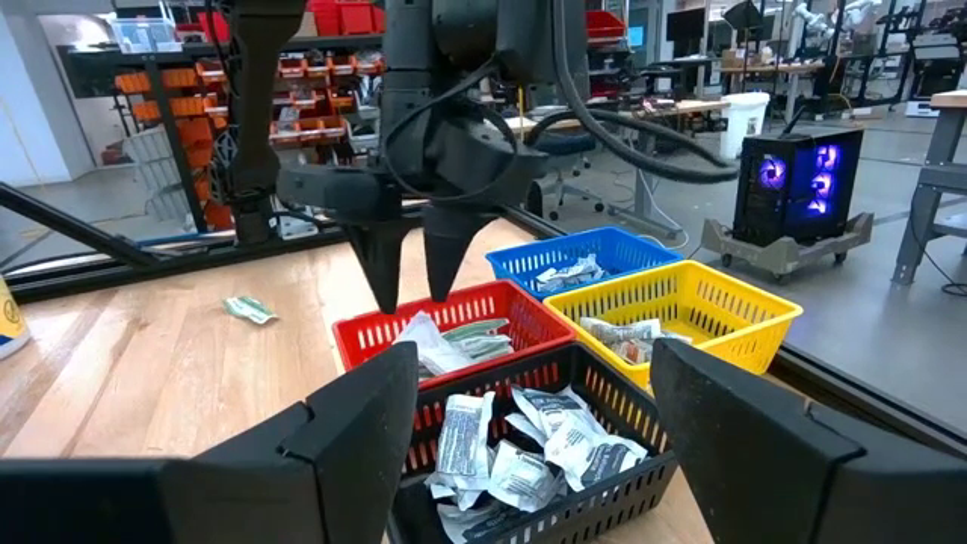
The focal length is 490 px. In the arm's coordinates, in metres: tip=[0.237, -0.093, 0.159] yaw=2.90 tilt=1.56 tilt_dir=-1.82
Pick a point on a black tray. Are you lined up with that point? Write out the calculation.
Black tray: at (593, 511)
Spot straight below the gripper: below the picture
Error right in the picture ≈ 0.031 m
Error up in the picture ≈ 0.086 m
Picture right, in the arm's axes = (cos(yaw), sin(yaw)) = (cos(2.90), sin(2.90)) = (-0.971, 0.239)
Picture up, in the arm's axes = (-sin(yaw), cos(yaw)) = (-0.239, -0.971)
Move = error right * picture right + error up * picture up = 0.031 * (-0.971, 0.239) + 0.086 * (-0.239, -0.971) = (-0.051, -0.076) m
Target = tip + move = (0.237, -0.093) + (-0.051, -0.076) = (0.186, -0.169) m
Distance to move = sqrt((-0.051)^2 + (-0.076)^2) = 0.092 m
Lined up (within 0.02 m)? 0.092 >= 0.02, so no
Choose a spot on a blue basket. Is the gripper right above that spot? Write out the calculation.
Blue basket: at (626, 254)
Spot straight below the gripper: below the picture
Error right in the picture ≈ 0.126 m
Error up in the picture ≈ 0.381 m
Picture right, in the arm's axes = (cos(yaw), sin(yaw)) = (cos(2.90), sin(2.90)) = (-0.971, 0.239)
Picture up, in the arm's axes = (-sin(yaw), cos(yaw)) = (-0.239, -0.971)
Move = error right * picture right + error up * picture up = 0.126 * (-0.971, 0.239) + 0.381 * (-0.239, -0.971) = (-0.213, -0.340) m
Target = tip + move = (0.237, -0.093) + (-0.213, -0.340) = (0.024, -0.433) m
Distance to move = sqrt((-0.213)^2 + (-0.340)^2) = 0.401 m
Lined up (within 0.02 m)? 0.401 >= 0.02, so no
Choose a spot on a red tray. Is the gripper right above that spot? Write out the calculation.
Red tray: at (491, 301)
Spot straight below the gripper: below the picture
Error right in the picture ≈ -0.013 m
Error up in the picture ≈ 0.289 m
Picture right, in the arm's axes = (cos(yaw), sin(yaw)) = (cos(2.90), sin(2.90)) = (-0.971, 0.239)
Picture up, in the arm's axes = (-sin(yaw), cos(yaw)) = (-0.239, -0.971)
Move = error right * picture right + error up * picture up = -0.013 * (-0.971, 0.239) + 0.289 * (-0.239, -0.971) = (-0.056, -0.284) m
Target = tip + move = (0.237, -0.093) + (-0.056, -0.284) = (0.181, -0.377) m
Distance to move = sqrt((-0.056)^2 + (-0.284)^2) = 0.289 m
Lined up (within 0.02 m)? 0.289 >= 0.02, so no
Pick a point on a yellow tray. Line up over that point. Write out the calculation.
Yellow tray: at (733, 318)
Spot straight below the gripper: below the picture
Error right in the picture ≈ 0.178 m
Error up in the picture ≈ 0.254 m
Picture right, in the arm's axes = (cos(yaw), sin(yaw)) = (cos(2.90), sin(2.90)) = (-0.971, 0.239)
Picture up, in the arm's axes = (-sin(yaw), cos(yaw)) = (-0.239, -0.971)
Move = error right * picture right + error up * picture up = 0.178 * (-0.971, 0.239) + 0.254 * (-0.239, -0.971) = (-0.234, -0.204) m
Target = tip + move = (0.237, -0.093) + (-0.234, -0.204) = (0.003, -0.297) m
Distance to move = sqrt((-0.234)^2 + (-0.204)^2) = 0.310 m
Lined up before moving (within 0.02 m)? 0.310 >= 0.02, so no
